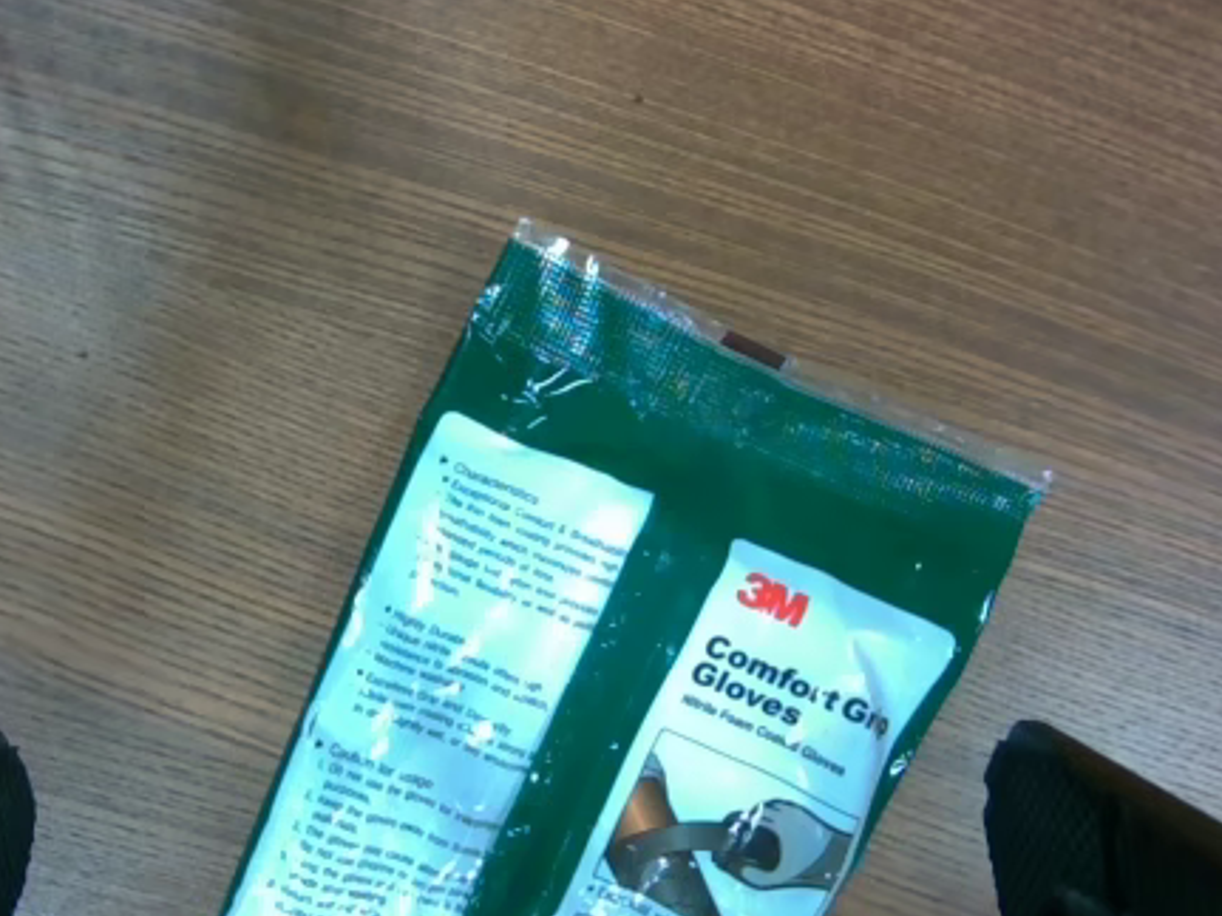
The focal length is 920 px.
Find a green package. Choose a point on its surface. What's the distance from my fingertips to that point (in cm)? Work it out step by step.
Where the fingertips would meet: pixel (501, 782), depth ≈ 9.5 cm
Green package: pixel (687, 562), depth ≈ 20.8 cm
Ahead = object depth - fingertip depth = 20.8 - 9.5 = 11.3 cm
Right of the fingertips ≈ 4.1 cm
Down from the fingertips ≈ -1.0 cm
Distance = √(ahead² + right² + down²) = √(11.3² + 4.1² + (-1.0)²) = 12.1 cm
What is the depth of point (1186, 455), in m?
0.229
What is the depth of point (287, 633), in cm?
21.6
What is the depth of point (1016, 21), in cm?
22.3
